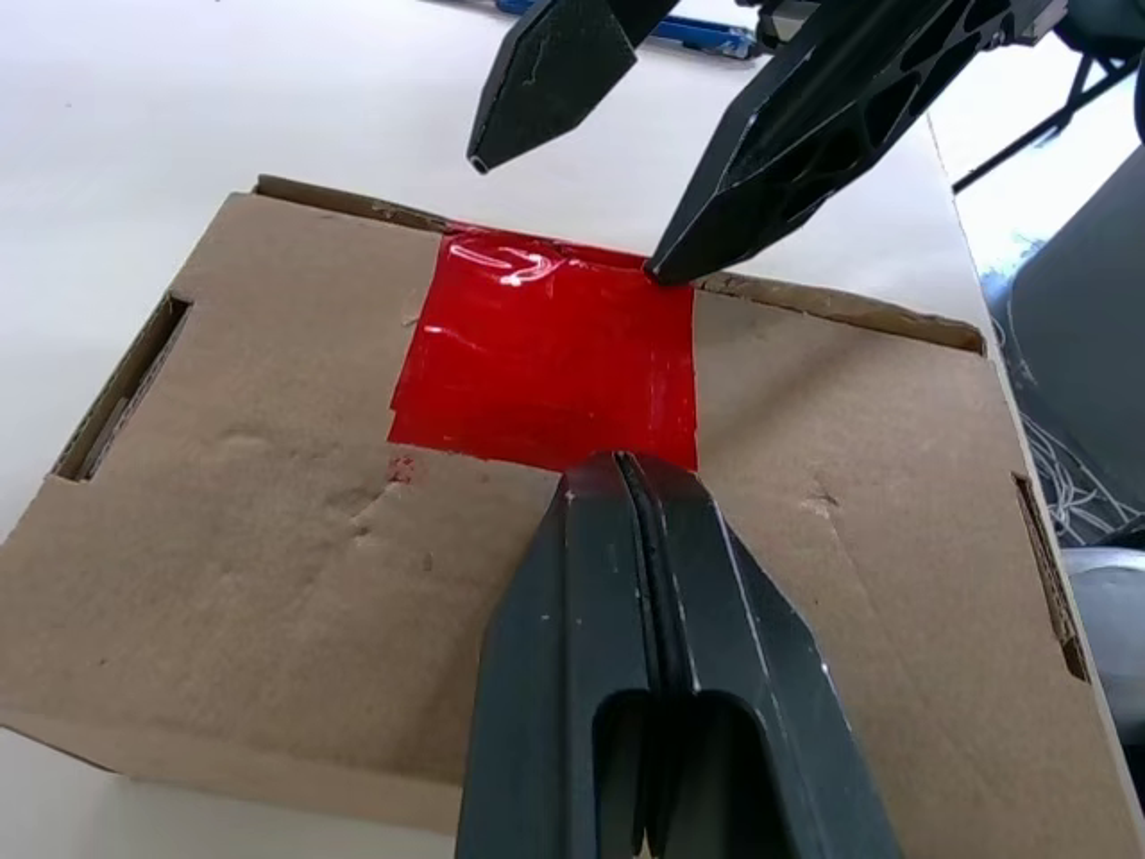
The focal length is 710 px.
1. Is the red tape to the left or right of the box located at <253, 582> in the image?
Right
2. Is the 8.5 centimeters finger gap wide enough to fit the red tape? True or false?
True
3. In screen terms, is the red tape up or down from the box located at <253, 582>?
Up
